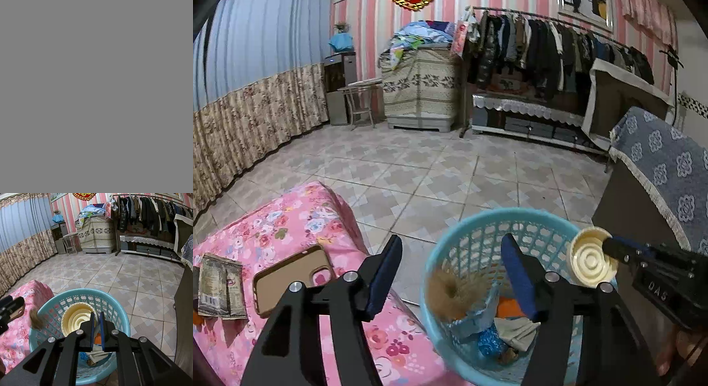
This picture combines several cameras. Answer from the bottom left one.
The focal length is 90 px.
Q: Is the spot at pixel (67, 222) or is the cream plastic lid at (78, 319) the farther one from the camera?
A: The spot at pixel (67, 222) is more distant.
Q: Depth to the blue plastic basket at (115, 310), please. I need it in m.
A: I'd say 0.214 meters.
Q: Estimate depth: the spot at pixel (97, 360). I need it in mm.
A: Roughly 238 millimeters.
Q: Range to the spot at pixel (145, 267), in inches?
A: Close to 48.6 inches.
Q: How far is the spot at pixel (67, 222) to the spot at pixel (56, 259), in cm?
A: 121.0 centimeters or so.
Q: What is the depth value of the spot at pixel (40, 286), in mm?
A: Depth: 497 millimeters.
